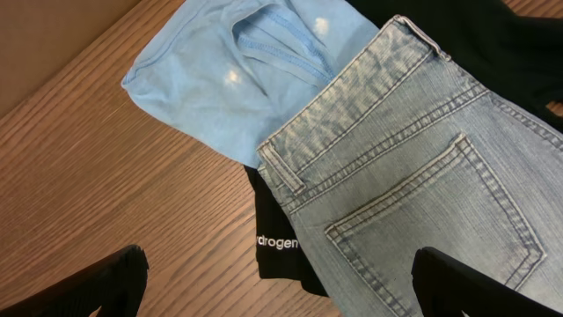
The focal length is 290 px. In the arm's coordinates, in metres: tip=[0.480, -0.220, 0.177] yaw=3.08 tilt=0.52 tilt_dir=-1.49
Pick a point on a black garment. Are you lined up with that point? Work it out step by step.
Black garment: at (284, 263)
Spot straight below the gripper: (294, 214)
Gap right in the picture ≈ -0.009 m
Gap up in the picture ≈ -0.047 m
Picture right, in the arm's axes = (cos(yaw), sin(yaw)) = (cos(3.08), sin(3.08)) = (-0.998, 0.062)
Picture up, in the arm's axes = (-sin(yaw), cos(yaw)) = (-0.062, -0.998)
Move = gap right · picture right + gap up · picture up = -0.009 · (-0.998, 0.062) + (-0.047) · (-0.062, -0.998) = (0.012, 0.046) m
Target = tip + move = (0.480, -0.220) + (0.012, 0.046) = (0.492, -0.174) m
Length of the move = √(0.012² + 0.046²) = 0.048 m
Lined up (within 0.02 m)? 0.048 ≥ 0.02, so no
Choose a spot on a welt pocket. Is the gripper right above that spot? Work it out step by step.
Welt pocket: at (449, 210)
Spot straight below the gripper: (294, 214)
Gap right in the picture ≈ 0.120 m
Gap up in the picture ≈ 0.005 m
Picture right, in the arm's axes = (cos(yaw), sin(yaw)) = (cos(3.08), sin(3.08)) = (-0.998, 0.062)
Picture up, in the arm's axes = (-sin(yaw), cos(yaw)) = (-0.062, -0.998)
Move = gap right · picture right + gap up · picture up = 0.120 · (-0.998, 0.062) + 0.005 · (-0.062, -0.998) = (-0.120, 0.002) m
Target = tip + move = (0.480, -0.220) + (-0.120, 0.002) = (0.360, -0.218) m
Length of the move = √((-0.120)² + 0.002²) = 0.120 m
Lined up (within 0.02 m)? 0.120 ≥ 0.02, so no
